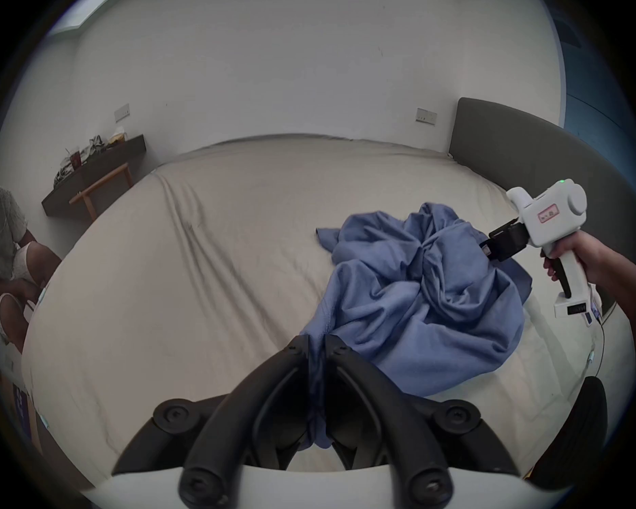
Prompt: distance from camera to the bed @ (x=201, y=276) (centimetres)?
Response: Looks like 24.7 cm.

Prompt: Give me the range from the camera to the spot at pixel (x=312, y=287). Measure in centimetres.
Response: 24.3 cm or so.

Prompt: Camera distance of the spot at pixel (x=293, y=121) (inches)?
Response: Around 39.6 in.

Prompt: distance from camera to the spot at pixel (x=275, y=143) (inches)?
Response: Its depth is about 36.5 in.

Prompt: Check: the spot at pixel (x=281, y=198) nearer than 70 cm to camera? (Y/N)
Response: Y

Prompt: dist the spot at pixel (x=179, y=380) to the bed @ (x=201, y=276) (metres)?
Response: It comes to 0.149 m.

